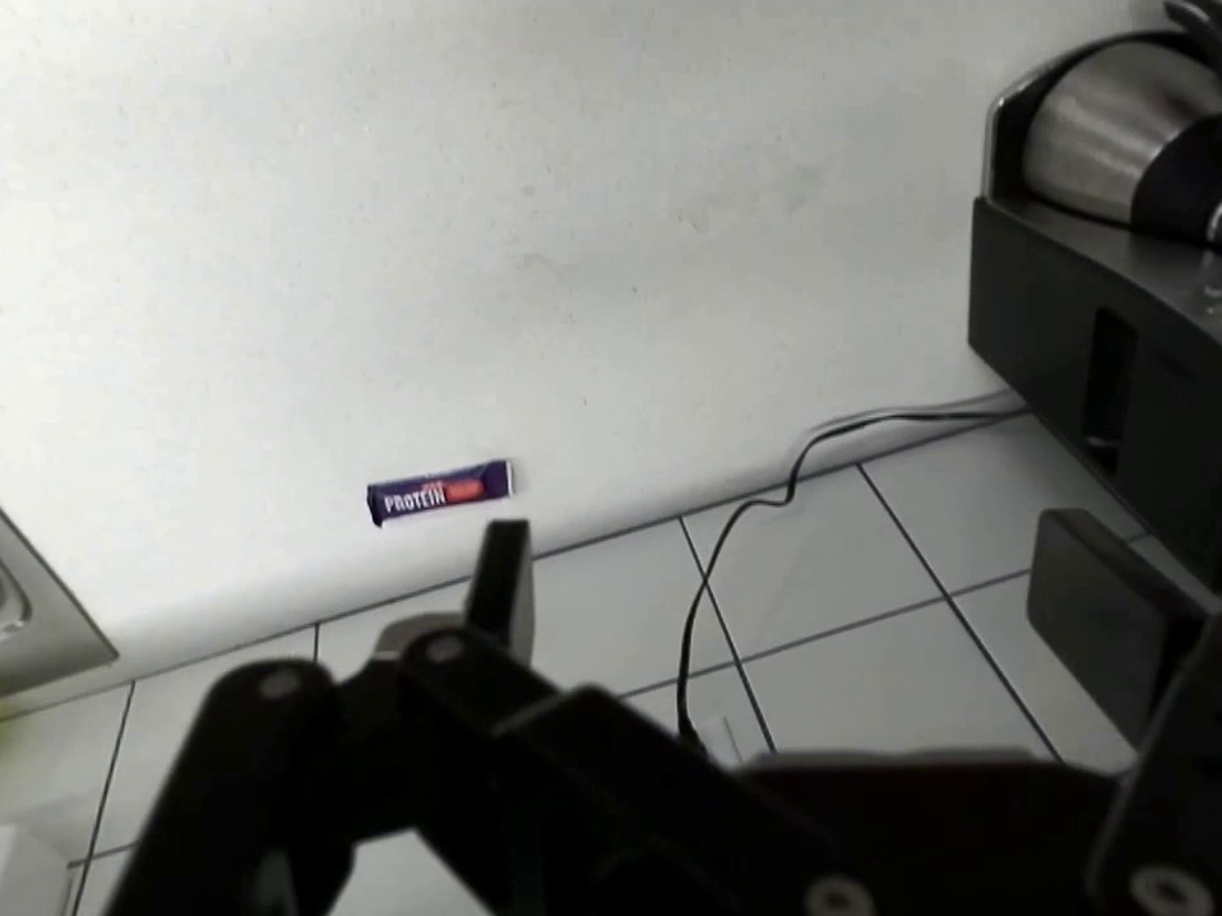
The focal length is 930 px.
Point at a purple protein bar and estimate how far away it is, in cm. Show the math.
Position in the image: (439, 490)
Opposite edges: (369, 506), (513, 477)
Span in the image = √((513 - 369)² + (506 - 477)²) = 147 px
Real span ≈ 14.4 cm
Distance = focal length · real span / span in the image = 930 · 14.4 / 147 = 91.1 cm
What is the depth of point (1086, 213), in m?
0.763
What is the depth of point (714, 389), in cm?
92.1
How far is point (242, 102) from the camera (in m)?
0.681
